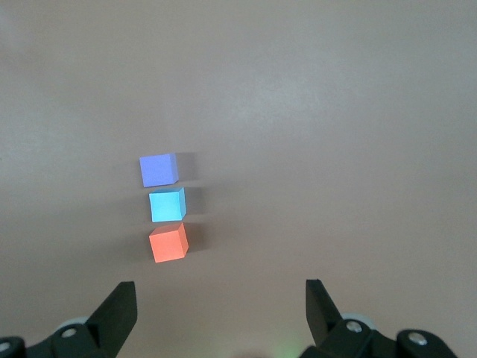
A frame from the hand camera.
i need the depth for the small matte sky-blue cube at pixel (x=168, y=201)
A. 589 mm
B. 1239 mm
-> A
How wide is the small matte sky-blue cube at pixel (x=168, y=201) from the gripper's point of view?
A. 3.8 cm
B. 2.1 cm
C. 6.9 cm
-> C
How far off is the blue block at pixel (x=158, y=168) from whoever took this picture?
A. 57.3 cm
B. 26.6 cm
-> A
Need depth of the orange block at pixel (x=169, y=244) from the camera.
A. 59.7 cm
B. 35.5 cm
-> A
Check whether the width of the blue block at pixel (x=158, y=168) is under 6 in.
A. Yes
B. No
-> A
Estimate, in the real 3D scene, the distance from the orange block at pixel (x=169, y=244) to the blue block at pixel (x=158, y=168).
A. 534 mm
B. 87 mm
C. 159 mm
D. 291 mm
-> C
